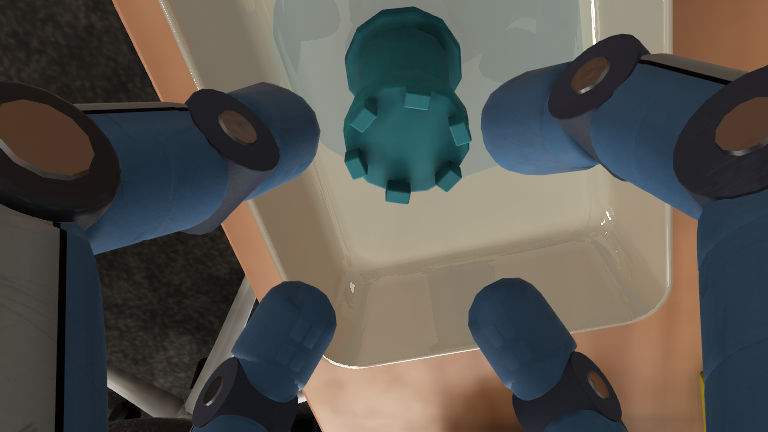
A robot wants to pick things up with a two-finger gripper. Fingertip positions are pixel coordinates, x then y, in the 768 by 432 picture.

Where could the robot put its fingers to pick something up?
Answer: [[308, 101], [500, 90]]

